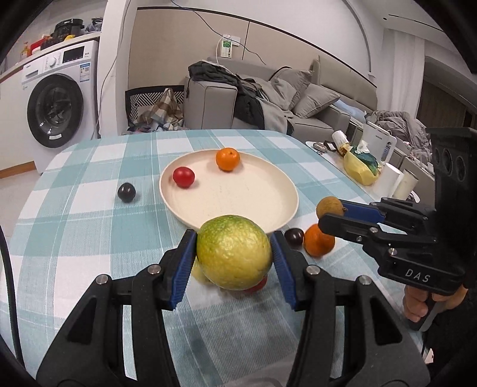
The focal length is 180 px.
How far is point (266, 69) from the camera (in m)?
1.642
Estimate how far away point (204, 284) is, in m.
0.181
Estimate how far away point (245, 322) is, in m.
0.151
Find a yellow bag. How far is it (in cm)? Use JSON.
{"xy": [355, 167], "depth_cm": 67.2}
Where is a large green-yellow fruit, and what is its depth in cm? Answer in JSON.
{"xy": [234, 250], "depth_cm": 8.8}
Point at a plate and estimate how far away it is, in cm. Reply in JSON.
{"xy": [259, 192], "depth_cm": 31.6}
